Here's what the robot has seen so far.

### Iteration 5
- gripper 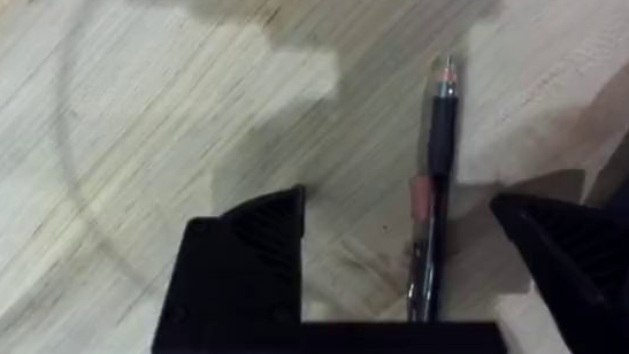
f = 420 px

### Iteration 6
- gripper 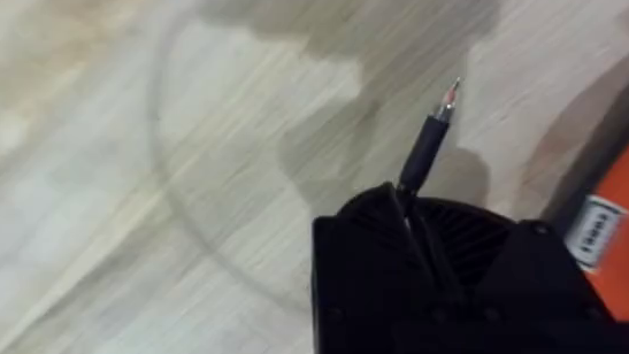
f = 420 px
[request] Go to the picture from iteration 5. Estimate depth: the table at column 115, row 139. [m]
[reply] 0.200 m from the camera.
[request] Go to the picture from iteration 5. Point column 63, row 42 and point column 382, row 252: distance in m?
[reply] Looks like 0.181 m.
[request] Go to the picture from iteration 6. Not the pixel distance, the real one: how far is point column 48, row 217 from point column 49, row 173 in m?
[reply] Roughly 0.032 m.
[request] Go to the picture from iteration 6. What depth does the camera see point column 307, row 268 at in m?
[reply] The depth is 0.281 m.
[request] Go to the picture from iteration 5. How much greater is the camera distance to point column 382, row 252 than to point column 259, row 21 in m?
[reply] Around 0.029 m deeper.
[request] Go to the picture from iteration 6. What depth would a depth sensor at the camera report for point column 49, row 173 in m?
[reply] Approximately 0.277 m.
